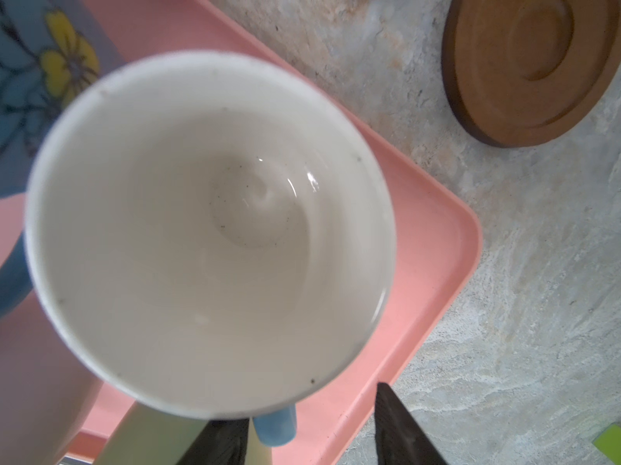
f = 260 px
Of the salmon-pink tray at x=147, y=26 and the mug at x=28, y=50, the one closer to the gripper's fingertips is the mug.
